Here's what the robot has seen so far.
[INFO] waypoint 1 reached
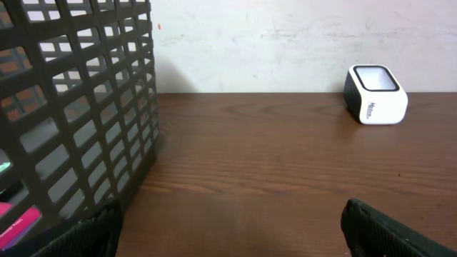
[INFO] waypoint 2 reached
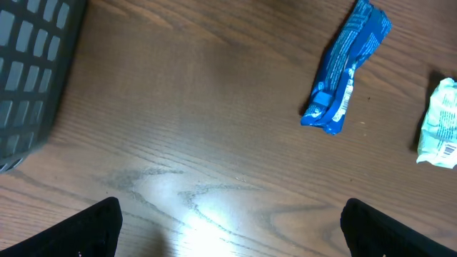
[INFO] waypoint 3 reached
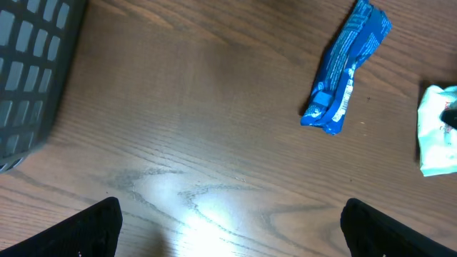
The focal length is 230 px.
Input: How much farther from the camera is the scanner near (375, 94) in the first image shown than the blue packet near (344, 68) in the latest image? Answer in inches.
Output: 5.3 inches
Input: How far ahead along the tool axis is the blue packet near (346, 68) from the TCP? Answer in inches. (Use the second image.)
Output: roughly 9.1 inches
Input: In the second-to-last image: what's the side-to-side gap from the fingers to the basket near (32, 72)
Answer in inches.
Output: left by 7.6 inches
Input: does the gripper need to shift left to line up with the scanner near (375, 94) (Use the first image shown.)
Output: no
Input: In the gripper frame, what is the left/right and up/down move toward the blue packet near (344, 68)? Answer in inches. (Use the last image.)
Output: right by 5.8 inches / up by 0.5 inches
